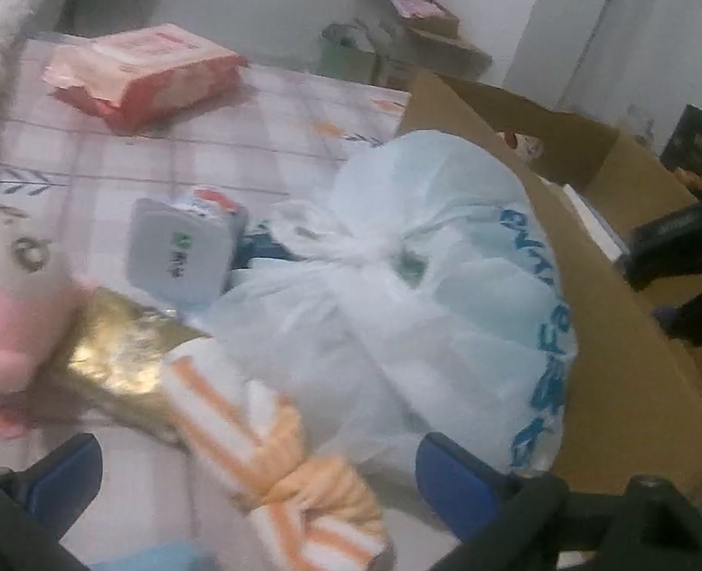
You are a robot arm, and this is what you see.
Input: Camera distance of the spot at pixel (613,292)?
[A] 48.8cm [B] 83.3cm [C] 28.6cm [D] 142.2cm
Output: C
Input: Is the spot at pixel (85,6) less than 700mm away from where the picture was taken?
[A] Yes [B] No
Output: B
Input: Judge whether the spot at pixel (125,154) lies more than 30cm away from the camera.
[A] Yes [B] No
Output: A
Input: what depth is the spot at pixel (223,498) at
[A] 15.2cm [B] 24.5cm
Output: B
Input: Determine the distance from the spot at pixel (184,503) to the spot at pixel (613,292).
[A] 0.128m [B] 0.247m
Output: B
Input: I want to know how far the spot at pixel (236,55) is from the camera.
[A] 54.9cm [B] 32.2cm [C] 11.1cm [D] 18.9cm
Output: A
